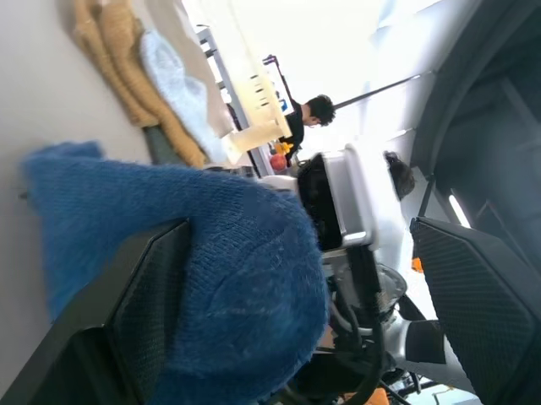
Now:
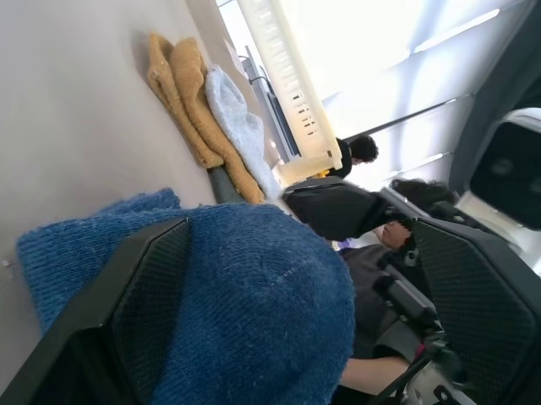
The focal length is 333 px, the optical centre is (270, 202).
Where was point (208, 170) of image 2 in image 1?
[142, 128]
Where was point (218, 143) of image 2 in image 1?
[152, 103]
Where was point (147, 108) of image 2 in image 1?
[74, 65]
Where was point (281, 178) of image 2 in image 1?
[233, 146]
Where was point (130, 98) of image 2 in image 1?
[53, 54]
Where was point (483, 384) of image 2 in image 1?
on the gripper
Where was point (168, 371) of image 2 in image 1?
on the gripper
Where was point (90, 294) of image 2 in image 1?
on the gripper
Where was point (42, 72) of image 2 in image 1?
out of view
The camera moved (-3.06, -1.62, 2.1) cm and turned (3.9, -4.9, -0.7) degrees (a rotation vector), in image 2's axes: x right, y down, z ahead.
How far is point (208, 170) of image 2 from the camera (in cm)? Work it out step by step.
In image 1: (142, 128)
Lens distortion: small
Corrected for the turn = (142, 128) rotated by (-3.9, 4.9, 0.7) degrees = (176, 152)
Disparity in x = 176 - 208 = -32 px
Pixels from centre = 176 - 270 = -94 px
Depth = (focal length * move right - pixels from centre * move ahead) / disparity = (333 * (-3.06) - (-94) * 2.1) / (-32) = (-1018.98 - (-197.4)) / (-32) = -821.58 / (-32) = 25.7 cm
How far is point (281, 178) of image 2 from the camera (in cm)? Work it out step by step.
In image 1: (233, 146)
Lens distortion: small
Corrected for the turn = (233, 146) rotated by (-3.9, 4.9, 0.7) degrees = (262, 169)
Disparity in x = 262 - 281 = -19 px
Pixels from centre = 262 - 270 = -8 px
Depth = (focal length * move right - pixels from centre * move ahead) / disparity = (333 * (-3.06) - (-8) * 2.1) / (-19) = (-1018.98 - (-16.8)) / (-19) = -1002.18 / (-19) = 52.7 cm
